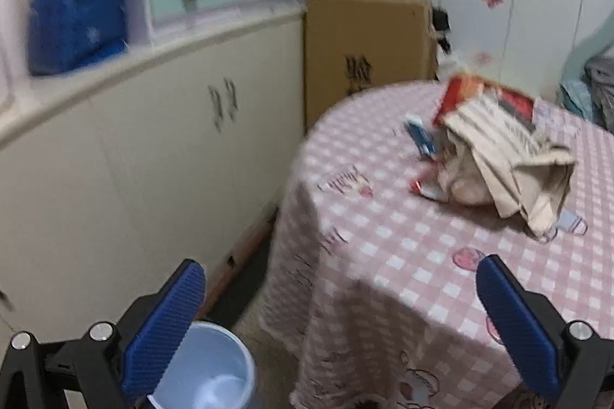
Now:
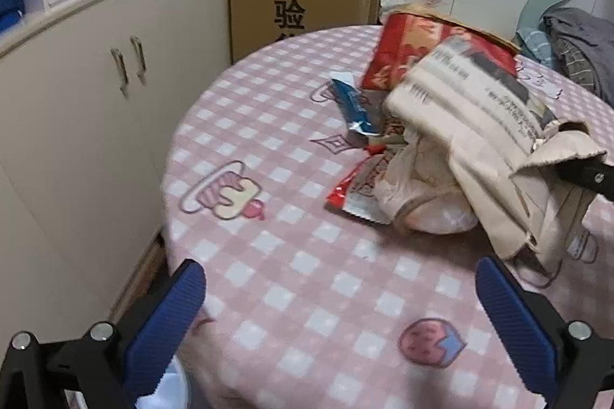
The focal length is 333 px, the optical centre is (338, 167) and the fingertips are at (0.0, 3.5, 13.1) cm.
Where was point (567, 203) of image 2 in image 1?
[556, 194]
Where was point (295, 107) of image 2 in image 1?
[384, 138]
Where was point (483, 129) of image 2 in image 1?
[496, 142]
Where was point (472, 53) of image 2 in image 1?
[499, 101]
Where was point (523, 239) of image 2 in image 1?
[516, 207]
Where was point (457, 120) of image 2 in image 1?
[480, 134]
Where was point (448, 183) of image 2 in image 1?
[474, 168]
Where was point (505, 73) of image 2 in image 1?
[521, 114]
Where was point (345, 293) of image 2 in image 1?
[421, 232]
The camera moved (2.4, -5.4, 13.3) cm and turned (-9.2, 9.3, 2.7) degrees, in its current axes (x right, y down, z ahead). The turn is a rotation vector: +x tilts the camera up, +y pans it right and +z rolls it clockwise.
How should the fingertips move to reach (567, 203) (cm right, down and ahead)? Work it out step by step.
In image 1: (556, 194)
Lens distortion: too large to triangulate
Estimated depth ≈ 16.5 cm
Right of the camera ≈ 13.8 cm
Down from the camera ≈ 2.2 cm
From the fingertips = (right, down, depth) - fingertips = (13.8, 2.2, 16.5) - (0.0, 3.5, 13.1) = (13.8, -1.3, 3.4) cm
Between the fingers? no
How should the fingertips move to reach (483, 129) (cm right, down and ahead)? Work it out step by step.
In image 1: (496, 142)
Lens distortion: too large to triangulate
Estimated depth ≈ 16.0 cm
Right of the camera ≈ 7.5 cm
Down from the camera ≈ -2.0 cm
From the fingertips = (right, down, depth) - fingertips = (7.5, -2.0, 16.0) - (0.0, 3.5, 13.1) = (7.5, -5.5, 2.9) cm
Between the fingers? no
